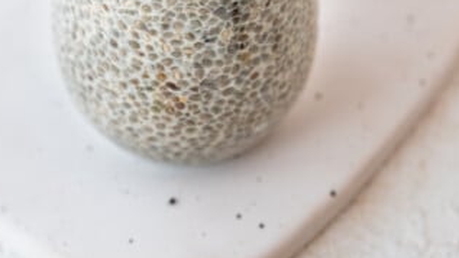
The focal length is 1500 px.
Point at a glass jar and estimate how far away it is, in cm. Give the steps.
Pixel: (186, 39)
Edge pixels: (55, 25), (313, 51)
Span in pixels = sqrt((313 - 55)**2 + (51 - 25)**2) = 259 px
Actual span ~ 6.9 cm
Depth = focal length * actual span / span in pixels = 1500 * 6.9 / 259 = 40.0 cm
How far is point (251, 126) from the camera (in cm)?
41.5
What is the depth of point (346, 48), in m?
0.478
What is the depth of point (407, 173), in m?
0.445
